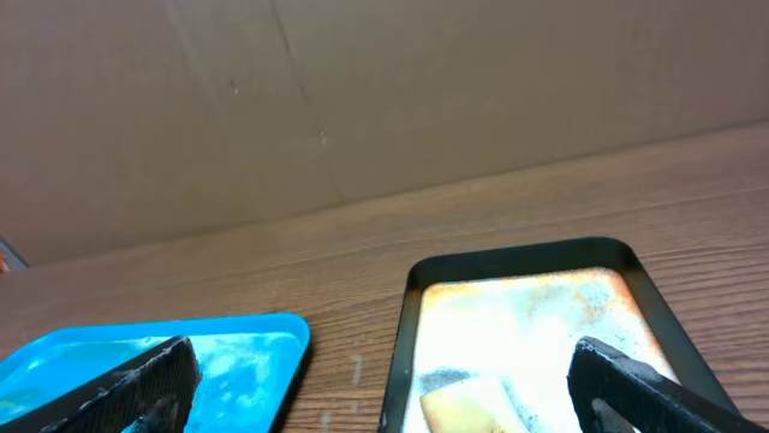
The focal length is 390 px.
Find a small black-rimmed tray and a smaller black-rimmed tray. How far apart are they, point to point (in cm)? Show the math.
Small black-rimmed tray: at (502, 306), depth ≈ 33.9 cm
Smaller black-rimmed tray: at (585, 253), depth ≈ 34.6 cm
Offset in the image plane ≈ 8.9 cm
Depth offset = 34.6 - 33.9 = 0.7 cm
Distance = sqrt(offset in the image plane^2 + depth offset^2) = sqrt(8.9^2 + 0.7^2) = 8.9 cm
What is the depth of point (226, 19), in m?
0.534
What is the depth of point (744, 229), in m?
0.359
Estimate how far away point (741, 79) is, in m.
0.510
